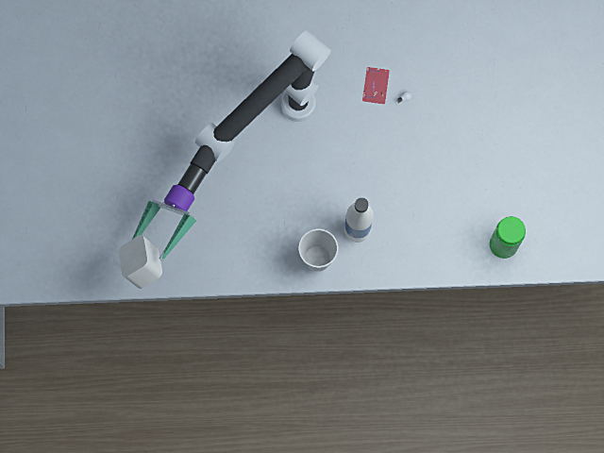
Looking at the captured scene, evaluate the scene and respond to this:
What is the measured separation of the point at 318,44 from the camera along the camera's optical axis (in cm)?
368.3

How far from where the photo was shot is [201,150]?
3831mm

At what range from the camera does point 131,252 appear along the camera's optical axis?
3778 millimetres

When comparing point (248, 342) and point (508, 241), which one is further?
point (248, 342)

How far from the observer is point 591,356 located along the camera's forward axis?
4.682m

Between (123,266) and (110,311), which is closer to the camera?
(123,266)

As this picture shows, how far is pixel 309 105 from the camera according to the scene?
12.990 ft

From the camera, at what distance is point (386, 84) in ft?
13.154

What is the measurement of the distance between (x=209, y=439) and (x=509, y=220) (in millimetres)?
1243

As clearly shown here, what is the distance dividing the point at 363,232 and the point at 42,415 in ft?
4.133

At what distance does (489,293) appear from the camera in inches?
185.90

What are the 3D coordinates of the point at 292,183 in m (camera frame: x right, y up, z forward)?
(-0.023, 0.099, 3.950)

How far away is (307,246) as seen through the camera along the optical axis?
388.2cm

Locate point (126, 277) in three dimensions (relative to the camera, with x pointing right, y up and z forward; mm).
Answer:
(-384, -113, 3751)

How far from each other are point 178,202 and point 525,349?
4.315ft

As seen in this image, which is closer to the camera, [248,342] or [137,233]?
[137,233]

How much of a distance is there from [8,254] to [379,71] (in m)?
0.959
